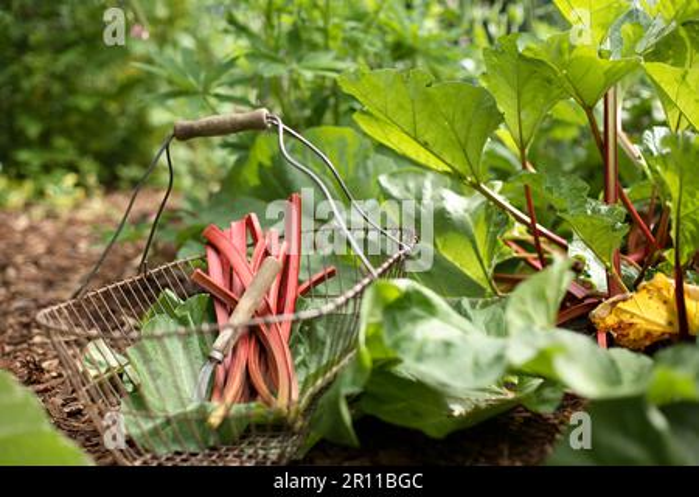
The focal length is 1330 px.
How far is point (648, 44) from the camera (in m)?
1.562
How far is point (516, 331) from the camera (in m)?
1.265
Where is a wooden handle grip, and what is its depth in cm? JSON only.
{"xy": [247, 306], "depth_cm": 146.1}
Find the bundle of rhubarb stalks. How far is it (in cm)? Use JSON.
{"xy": [267, 339], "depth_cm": 144.9}
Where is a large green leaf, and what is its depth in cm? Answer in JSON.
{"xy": [431, 362], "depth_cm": 126.0}
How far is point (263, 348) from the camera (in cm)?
147.6
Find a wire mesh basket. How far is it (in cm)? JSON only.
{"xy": [165, 381], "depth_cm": 146.3}
